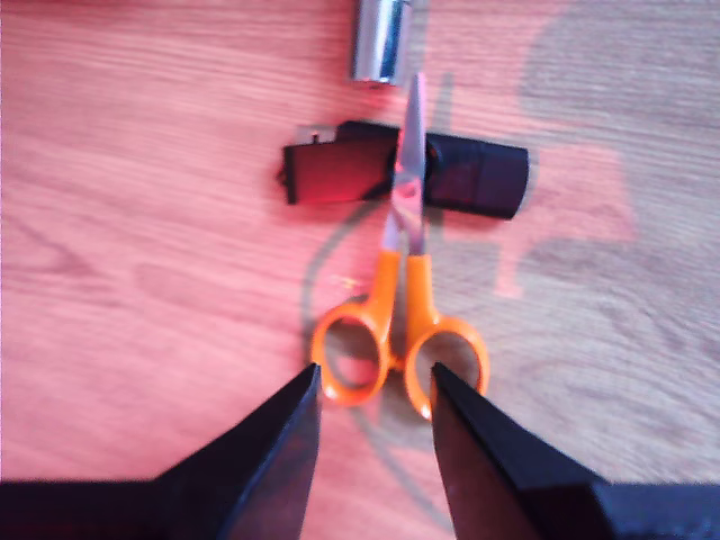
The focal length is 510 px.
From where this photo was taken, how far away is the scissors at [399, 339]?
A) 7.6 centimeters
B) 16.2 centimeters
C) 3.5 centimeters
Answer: B)
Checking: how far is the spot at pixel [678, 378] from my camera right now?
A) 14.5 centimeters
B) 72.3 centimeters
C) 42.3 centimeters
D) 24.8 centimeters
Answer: A)
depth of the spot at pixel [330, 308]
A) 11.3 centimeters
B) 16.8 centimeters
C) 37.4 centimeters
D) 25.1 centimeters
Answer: B)
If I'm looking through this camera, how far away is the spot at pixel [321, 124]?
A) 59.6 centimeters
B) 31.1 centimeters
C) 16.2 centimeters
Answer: C)
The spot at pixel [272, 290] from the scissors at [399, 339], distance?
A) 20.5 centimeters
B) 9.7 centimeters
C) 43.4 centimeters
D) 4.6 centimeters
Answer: D)
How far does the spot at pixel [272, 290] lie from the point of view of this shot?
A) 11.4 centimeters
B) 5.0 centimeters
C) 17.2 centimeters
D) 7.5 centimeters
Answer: C)
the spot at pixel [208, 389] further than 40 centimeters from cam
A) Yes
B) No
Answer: B)
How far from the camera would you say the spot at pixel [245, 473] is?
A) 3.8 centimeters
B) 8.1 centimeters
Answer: B)
